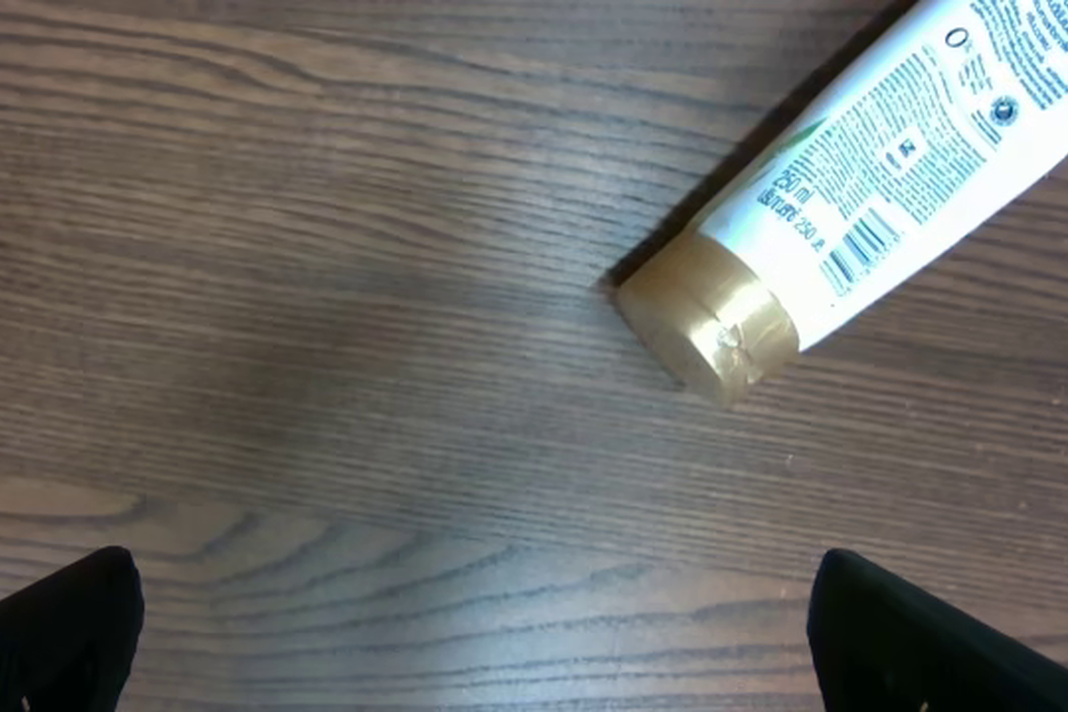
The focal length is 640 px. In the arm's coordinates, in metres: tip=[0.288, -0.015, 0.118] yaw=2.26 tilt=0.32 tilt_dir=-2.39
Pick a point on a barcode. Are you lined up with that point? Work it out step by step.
Barcode: pixel (861, 254)
Where the gripper would land: (470, 404)
Offset right in the image ≈ 0.104 m
Offset up in the image ≈ 0.053 m
Image right, in the arm's axes = (cos(yaw), sin(yaw)) = (cos(2.26), sin(2.26)) = (-0.636, 0.772)
Image up, in the arm's axes = (-sin(yaw), cos(yaw)) = (-0.772, -0.636)
Move = offset right · image right + offset up · image up = 0.104 · (-0.636, 0.772) + 0.053 · (-0.772, -0.636) = (-0.107, 0.047) m
Target = tip + move = (0.288, -0.015) + (-0.107, 0.047) = (0.181, 0.032) m
Distance to move = √((-0.107)² + 0.047²) = 0.117 m
Lined up (within 0.02 m)? 0.117 ≥ 0.02, so no
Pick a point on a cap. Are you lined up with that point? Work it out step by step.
Cap: pixel (697, 305)
Where the gripper would land: (470, 404)
Offset right in the image ≈ 0.061 m
Offset up in the image ≈ 0.038 m
Image right, in the arm's axes = (cos(yaw), sin(yaw)) = (cos(2.26), sin(2.26)) = (-0.636, 0.772)
Image up, in the arm's axes = (-sin(yaw), cos(yaw)) = (-0.772, -0.636)
Move = offset right · image right + offset up · image up = 0.061 · (-0.636, 0.772) + 0.038 · (-0.772, -0.636) = (-0.068, 0.023) m
Target = tip + move = (0.288, -0.015) + (-0.068, 0.023) = (0.220, 0.008) m
Distance to move = √((-0.068)² + 0.023²) = 0.072 m
Lined up (within 0.02 m)? 0.072 ≥ 0.02, so no
